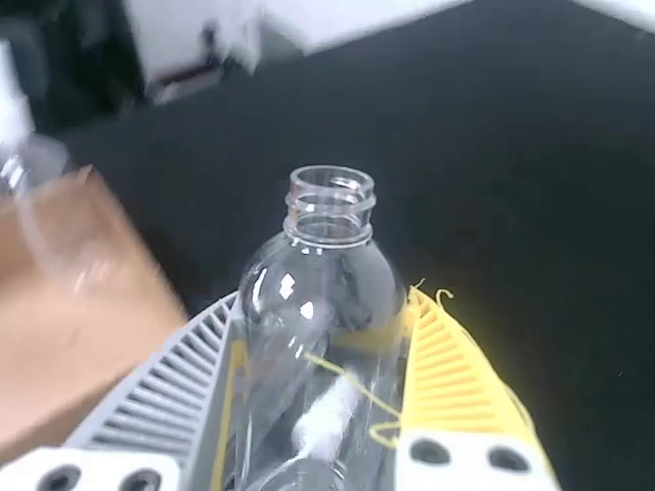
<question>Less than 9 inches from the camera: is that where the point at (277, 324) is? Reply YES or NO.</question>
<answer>YES</answer>
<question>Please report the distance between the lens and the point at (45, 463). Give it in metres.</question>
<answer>0.071 metres</answer>
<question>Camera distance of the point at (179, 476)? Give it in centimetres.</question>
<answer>7.1 centimetres</answer>
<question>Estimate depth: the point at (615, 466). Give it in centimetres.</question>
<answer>23.7 centimetres</answer>
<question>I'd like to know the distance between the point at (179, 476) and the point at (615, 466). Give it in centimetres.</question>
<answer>25.4 centimetres</answer>
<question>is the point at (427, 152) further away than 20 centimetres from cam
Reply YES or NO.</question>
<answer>YES</answer>
